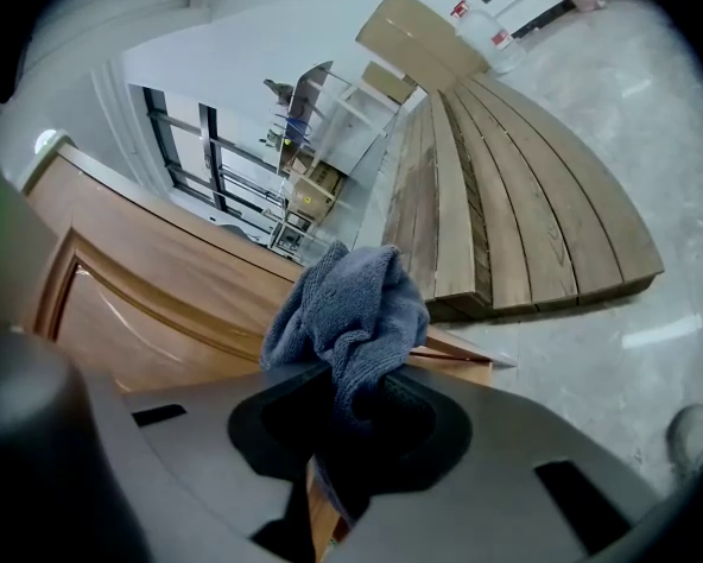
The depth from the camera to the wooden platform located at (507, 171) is 0.36 m.
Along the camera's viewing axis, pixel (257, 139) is 2.18 m out.
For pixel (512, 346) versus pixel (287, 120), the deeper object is pixel (287, 120).
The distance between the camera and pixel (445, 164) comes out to 0.47 m.
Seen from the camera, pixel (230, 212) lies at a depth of 4.28 m.
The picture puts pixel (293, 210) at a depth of 2.14 m.
